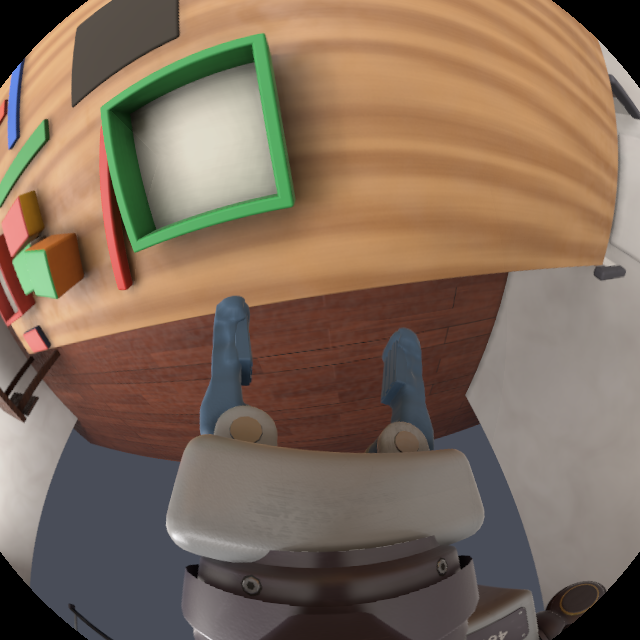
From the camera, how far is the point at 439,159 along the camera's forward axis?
0.477 ft

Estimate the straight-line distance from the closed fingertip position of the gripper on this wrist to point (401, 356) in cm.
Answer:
4.3

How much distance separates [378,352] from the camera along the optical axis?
130.0 centimetres

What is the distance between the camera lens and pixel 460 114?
0.12m

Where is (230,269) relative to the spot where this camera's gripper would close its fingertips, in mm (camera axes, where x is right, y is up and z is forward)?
(-77, 48, 68)

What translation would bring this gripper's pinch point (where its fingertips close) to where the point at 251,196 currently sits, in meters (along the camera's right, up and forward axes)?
(-0.051, 0.095, 0.030)

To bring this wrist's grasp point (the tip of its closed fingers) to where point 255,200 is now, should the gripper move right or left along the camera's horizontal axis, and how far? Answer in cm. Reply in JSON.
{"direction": "left", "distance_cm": 4.1}

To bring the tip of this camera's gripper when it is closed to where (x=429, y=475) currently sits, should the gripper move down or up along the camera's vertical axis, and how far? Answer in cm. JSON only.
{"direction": "down", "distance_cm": 3.2}

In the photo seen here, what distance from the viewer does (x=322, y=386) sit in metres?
1.43

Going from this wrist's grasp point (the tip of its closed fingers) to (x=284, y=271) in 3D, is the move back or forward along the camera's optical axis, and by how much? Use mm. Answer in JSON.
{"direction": "forward", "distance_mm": 74}

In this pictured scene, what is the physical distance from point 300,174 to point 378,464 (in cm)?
17.8

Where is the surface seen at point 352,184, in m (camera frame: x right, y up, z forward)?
(0.025, 0.102, 0.159)

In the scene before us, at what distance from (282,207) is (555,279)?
4.110 feet

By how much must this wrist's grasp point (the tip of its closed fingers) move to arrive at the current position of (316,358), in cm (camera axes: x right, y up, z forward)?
(-2.0, -20.6, 116.7)

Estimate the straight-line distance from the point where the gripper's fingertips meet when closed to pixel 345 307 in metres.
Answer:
1.00

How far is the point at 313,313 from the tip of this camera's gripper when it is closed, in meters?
1.00

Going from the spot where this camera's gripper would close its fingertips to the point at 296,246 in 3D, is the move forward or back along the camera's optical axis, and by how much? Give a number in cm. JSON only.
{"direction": "forward", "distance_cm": 6.2}

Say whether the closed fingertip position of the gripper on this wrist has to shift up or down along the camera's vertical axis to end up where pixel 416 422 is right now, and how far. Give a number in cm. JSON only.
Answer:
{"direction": "down", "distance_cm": 3.3}

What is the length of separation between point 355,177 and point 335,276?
8.5cm

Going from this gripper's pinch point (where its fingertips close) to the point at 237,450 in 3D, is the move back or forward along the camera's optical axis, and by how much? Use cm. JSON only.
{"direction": "back", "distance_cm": 8.2}
